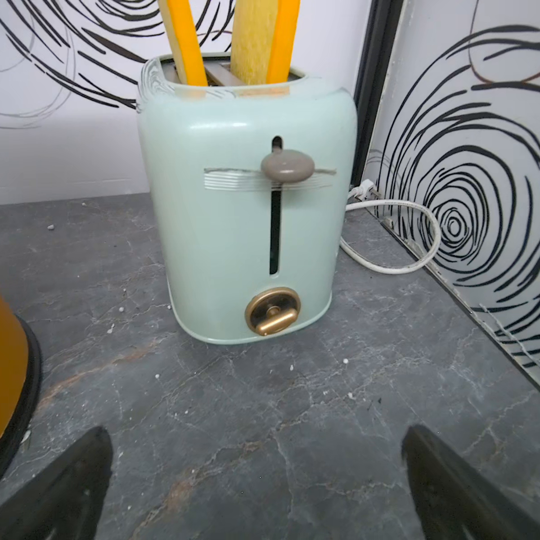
(1) hand lined up w/ the mint toaster at x=247, y=210 to within 17 mm? True or false?
Solution: False
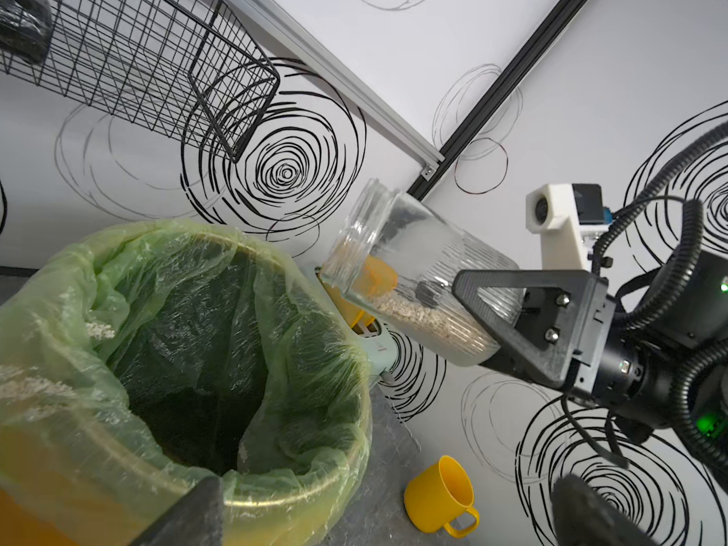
(2) hand lined up w/ the oatmeal at x=433, y=322 to within 18 mm? True or false?
Solution: False
